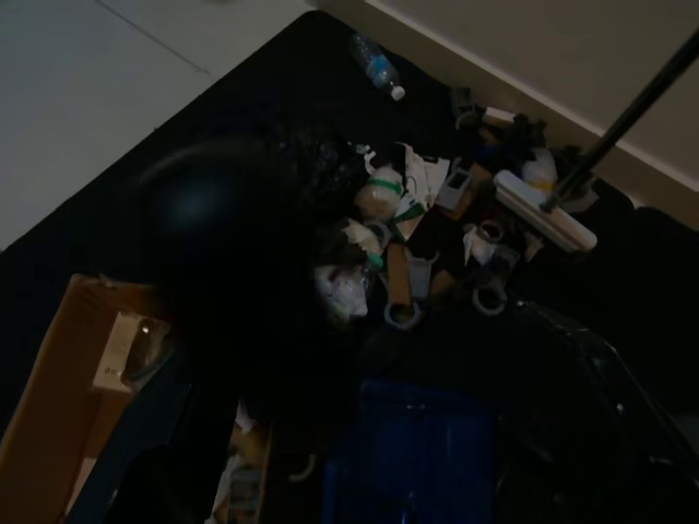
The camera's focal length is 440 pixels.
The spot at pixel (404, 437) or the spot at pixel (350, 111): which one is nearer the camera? spot at pixel (404, 437)
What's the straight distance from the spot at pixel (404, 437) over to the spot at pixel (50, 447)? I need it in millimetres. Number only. 408
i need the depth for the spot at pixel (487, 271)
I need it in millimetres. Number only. 673
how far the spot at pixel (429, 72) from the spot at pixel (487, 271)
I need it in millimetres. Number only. 420
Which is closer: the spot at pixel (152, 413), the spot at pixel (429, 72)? spot at pixel (152, 413)
